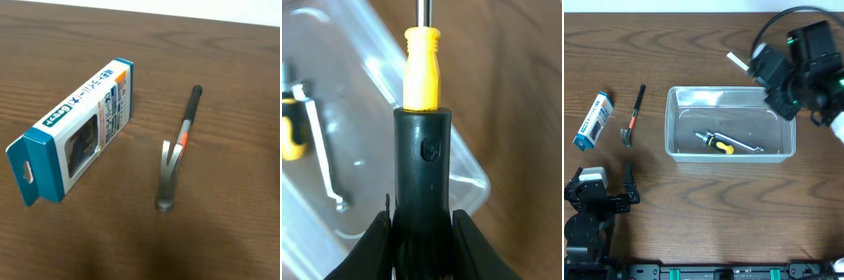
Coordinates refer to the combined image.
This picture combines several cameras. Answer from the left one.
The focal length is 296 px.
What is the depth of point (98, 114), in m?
0.27
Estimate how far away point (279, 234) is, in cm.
25.5
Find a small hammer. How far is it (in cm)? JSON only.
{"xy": [176, 149], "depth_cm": 23.9}
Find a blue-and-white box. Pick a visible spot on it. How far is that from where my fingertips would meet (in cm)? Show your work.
Where the fingertips would meet: at (153, 221), depth ≈ 9.5 cm
Blue-and-white box: at (77, 130), depth ≈ 24.4 cm
Forward = object depth - fingertip depth = 24.4 - 9.5 = 14.9 cm
Right of the fingertips ≈ -6.4 cm
Down from the fingertips ≈ -2.3 cm
Total distance = √(forward² + right² + down²) = √(14.9² + (-6.4)² + (-2.3)²) = 16.4 cm
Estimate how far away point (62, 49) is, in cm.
46.9
